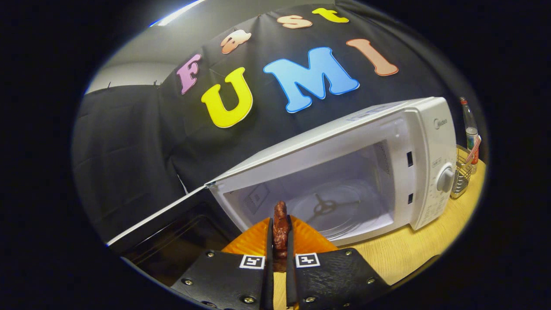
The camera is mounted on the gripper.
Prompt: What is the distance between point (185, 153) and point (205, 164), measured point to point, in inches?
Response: roughly 8in

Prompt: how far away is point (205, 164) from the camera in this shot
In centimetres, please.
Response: roughly 73cm

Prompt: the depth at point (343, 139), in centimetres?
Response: roughly 12cm

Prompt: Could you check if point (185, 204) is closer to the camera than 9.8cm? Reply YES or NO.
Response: NO

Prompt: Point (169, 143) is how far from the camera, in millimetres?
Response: roughly 796mm

